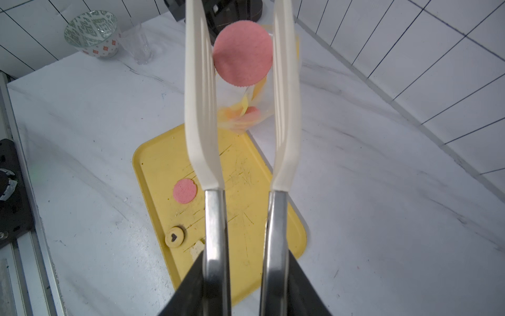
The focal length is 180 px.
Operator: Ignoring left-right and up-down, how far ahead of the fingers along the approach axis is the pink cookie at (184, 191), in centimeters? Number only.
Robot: 20.1
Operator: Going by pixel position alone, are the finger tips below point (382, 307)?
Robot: no
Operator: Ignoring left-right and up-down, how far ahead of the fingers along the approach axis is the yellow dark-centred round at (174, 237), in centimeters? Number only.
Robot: 14.4
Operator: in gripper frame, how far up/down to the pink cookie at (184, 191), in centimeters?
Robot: 10.8 down
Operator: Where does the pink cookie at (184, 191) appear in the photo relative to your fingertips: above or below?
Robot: above
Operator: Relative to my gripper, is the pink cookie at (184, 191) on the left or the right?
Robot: left
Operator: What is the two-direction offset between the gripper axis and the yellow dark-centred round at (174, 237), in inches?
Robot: 4.7 left; 6.0 down
